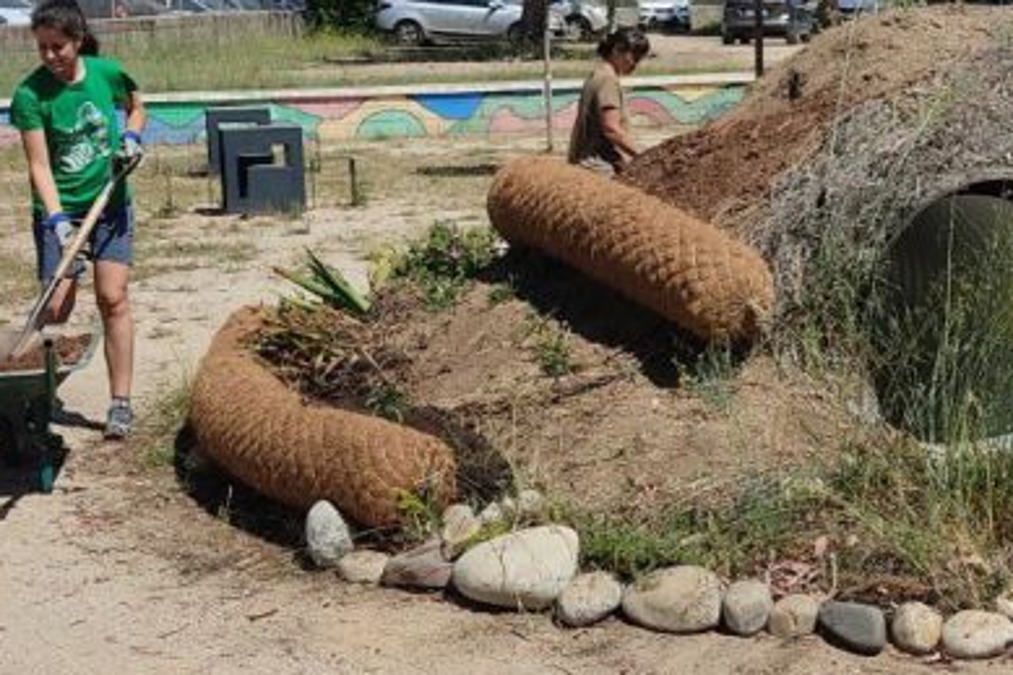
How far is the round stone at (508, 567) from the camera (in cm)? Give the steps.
Opposite edges: (452, 568), (579, 568)
Physical span ≈ 34.3 cm
Span in the image = 579 - 452 = 127 px
Focal length ≈ 1890 px
Distance from the camera = focal length * physical span / span in the image = 1890 * 34.3 / 127 = 510.4 cm
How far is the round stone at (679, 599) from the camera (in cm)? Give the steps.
Opposite edges: (622, 598), (723, 598)
Physical span ≈ 26.3 cm
Span in the image = 723 - 622 = 101 px
Distance from the camera = focal length * physical span / span in the image = 1890 * 26.3 / 101 = 492.1 cm
